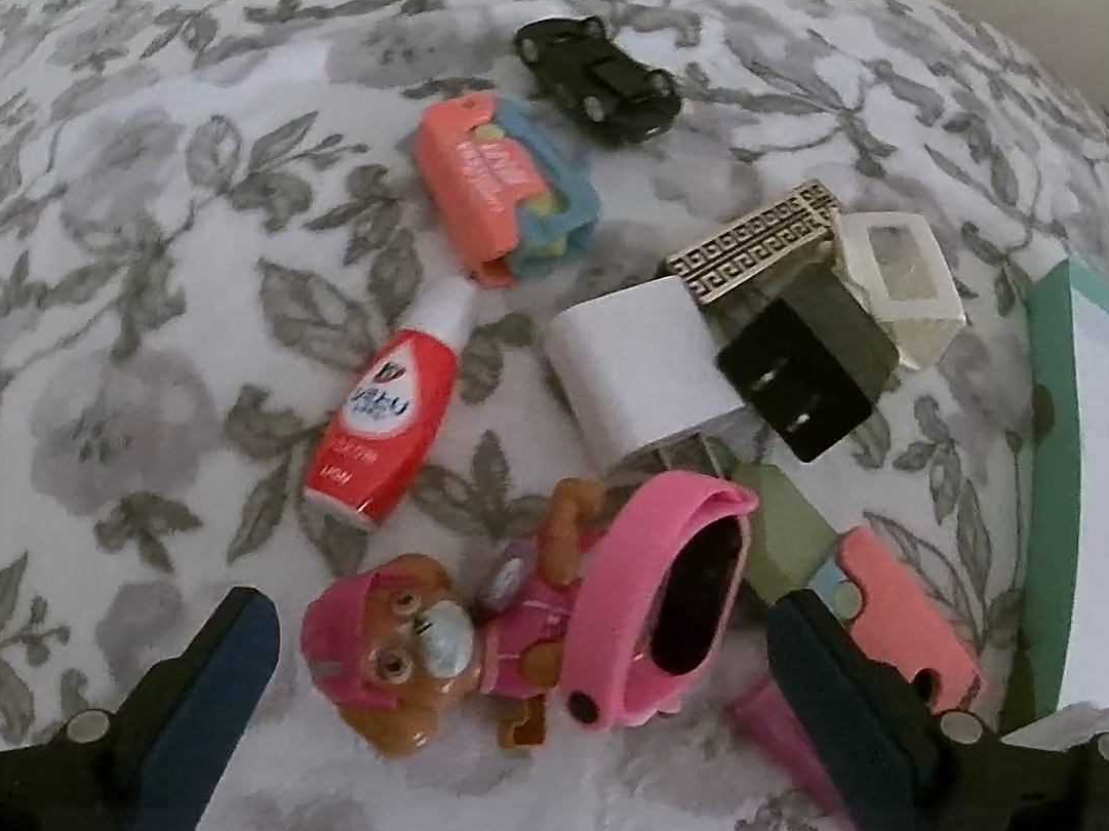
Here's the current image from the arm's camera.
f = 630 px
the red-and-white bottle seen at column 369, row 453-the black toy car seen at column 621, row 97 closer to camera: red-and-white bottle
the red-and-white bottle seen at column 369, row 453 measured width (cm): 2.5
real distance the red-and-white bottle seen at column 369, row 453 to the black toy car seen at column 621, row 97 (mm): 147
